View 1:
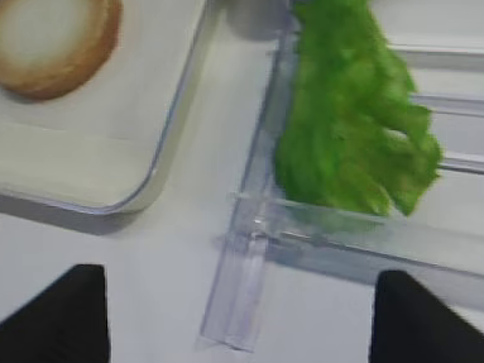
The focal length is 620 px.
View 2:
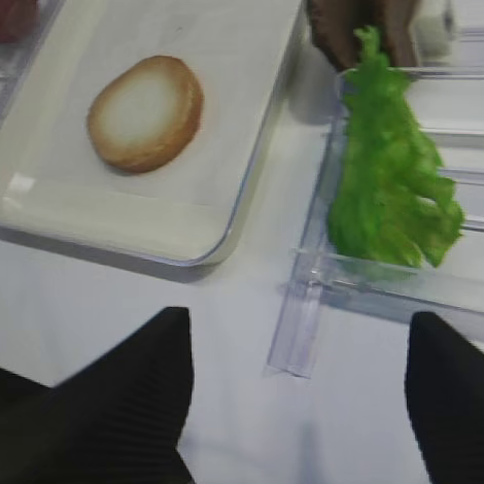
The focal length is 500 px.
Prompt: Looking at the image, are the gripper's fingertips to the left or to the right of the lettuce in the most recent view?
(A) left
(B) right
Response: A

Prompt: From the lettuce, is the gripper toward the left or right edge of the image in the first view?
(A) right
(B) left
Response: B

